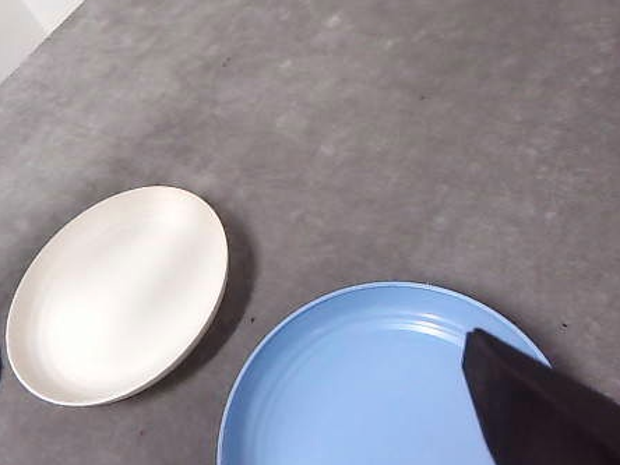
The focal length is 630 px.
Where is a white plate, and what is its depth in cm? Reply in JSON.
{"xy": [119, 295], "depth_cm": 52.1}
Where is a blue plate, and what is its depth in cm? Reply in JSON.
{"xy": [352, 434], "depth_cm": 37.9}
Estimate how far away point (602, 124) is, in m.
0.448
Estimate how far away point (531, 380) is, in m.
0.099
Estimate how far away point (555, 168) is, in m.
0.442
